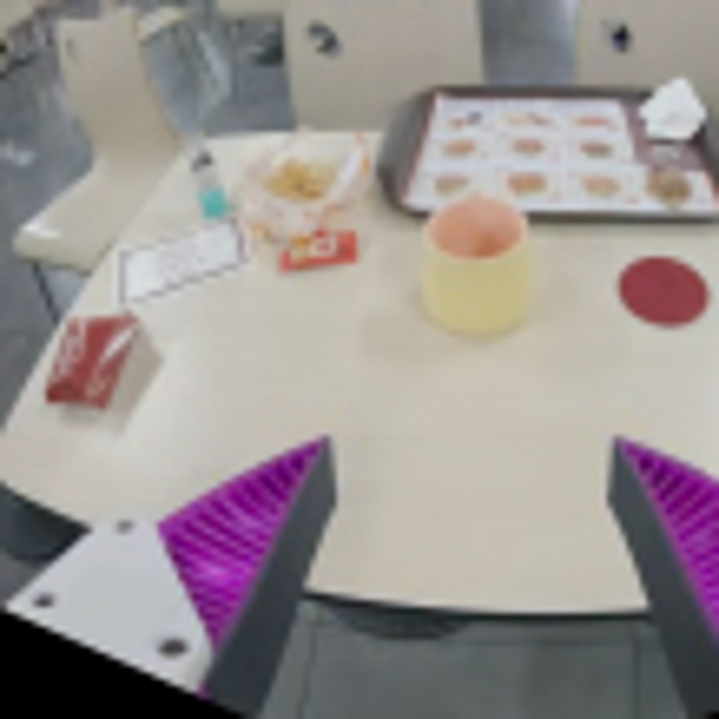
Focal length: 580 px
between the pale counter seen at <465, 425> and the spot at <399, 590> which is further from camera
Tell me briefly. The pale counter seen at <465, 425>.
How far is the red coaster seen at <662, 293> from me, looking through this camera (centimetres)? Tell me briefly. Estimated at 48.5 cm.
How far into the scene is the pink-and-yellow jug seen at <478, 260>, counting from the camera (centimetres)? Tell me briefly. 43.1 cm or so.
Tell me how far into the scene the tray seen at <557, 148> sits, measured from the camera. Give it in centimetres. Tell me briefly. I'd say 64.2 cm.
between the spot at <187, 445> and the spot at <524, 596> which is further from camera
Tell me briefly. I think the spot at <187, 445>.
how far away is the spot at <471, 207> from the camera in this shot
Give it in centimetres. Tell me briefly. Somewhere near 48.4 cm.
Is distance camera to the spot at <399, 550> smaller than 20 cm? No.
